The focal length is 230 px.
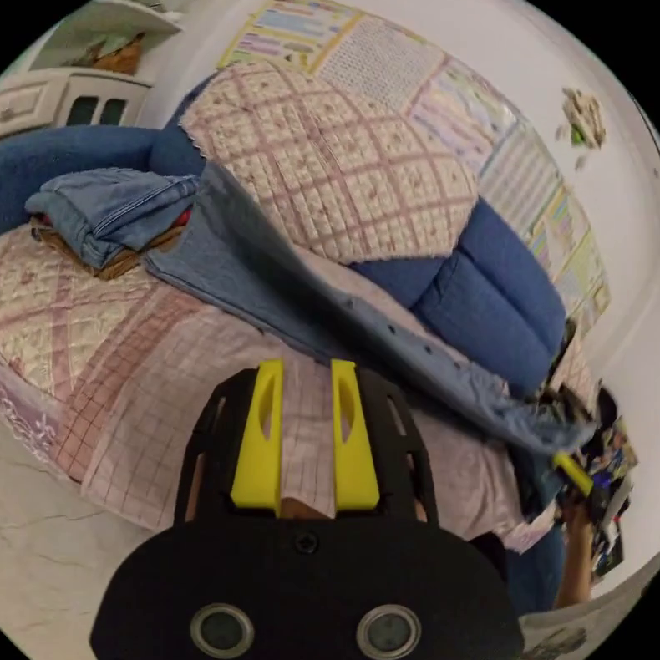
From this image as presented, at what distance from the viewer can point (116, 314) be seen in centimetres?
70.0

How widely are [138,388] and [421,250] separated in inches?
94.44

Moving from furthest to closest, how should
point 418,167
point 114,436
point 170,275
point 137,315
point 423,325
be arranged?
point 423,325, point 418,167, point 170,275, point 137,315, point 114,436

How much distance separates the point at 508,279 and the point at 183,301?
3190 mm

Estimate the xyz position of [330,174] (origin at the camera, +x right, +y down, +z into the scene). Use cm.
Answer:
(2.4, -136.8, 183.2)

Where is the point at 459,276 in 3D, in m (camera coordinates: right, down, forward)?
(1.420, -0.622, 2.349)

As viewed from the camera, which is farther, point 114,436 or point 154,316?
point 154,316

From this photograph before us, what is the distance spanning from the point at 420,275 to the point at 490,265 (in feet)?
3.09

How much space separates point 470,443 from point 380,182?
2232mm

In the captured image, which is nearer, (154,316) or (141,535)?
(141,535)

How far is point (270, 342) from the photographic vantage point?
101.1 centimetres

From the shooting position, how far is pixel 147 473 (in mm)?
424

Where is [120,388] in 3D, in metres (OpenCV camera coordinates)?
(-0.650, 0.157, 0.528)

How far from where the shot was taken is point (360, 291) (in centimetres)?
205.2

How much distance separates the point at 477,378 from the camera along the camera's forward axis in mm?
2245

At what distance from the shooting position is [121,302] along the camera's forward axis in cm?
74.8

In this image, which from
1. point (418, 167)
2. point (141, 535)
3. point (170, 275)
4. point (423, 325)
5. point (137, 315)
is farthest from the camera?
point (423, 325)

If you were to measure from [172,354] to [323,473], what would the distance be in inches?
26.93

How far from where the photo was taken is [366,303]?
1.97 m

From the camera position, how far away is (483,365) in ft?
8.47

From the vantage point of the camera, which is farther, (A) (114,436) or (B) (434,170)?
(B) (434,170)

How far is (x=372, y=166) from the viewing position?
185.4 centimetres

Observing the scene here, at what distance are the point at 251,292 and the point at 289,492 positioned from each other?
966 millimetres
